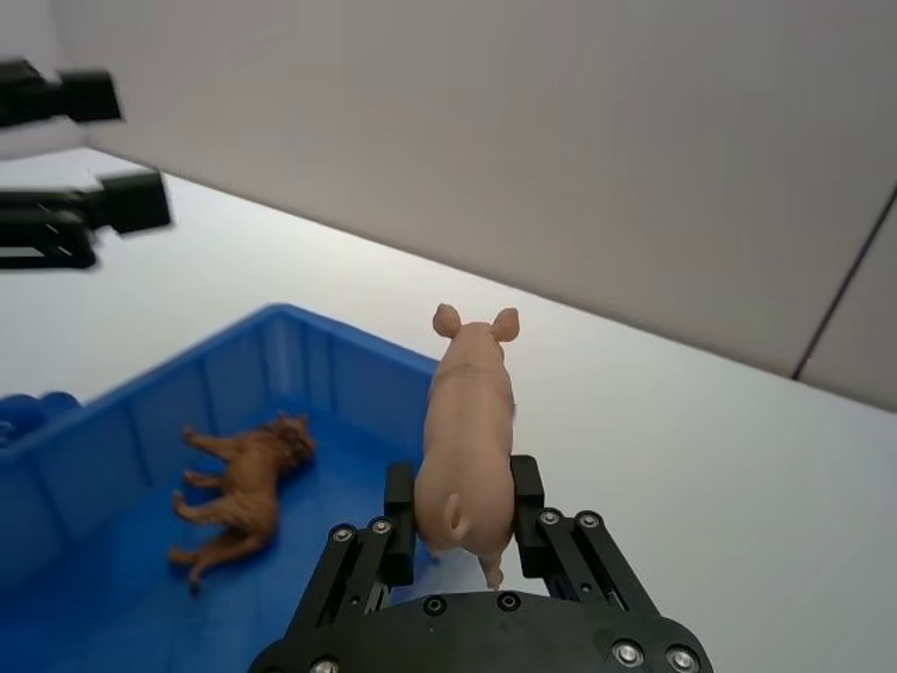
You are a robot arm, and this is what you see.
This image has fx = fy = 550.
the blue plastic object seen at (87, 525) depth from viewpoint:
28 cm
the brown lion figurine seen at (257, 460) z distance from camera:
30 cm
